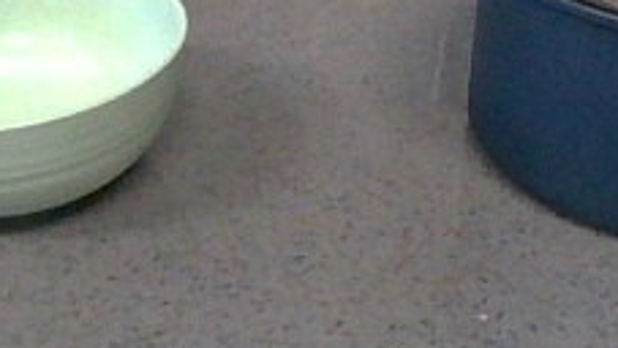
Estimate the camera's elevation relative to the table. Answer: The camera is at 22.8 cm.
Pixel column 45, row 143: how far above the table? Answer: It's 4.7 cm up.
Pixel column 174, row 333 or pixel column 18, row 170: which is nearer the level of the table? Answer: Pixel column 174, row 333 is lower.
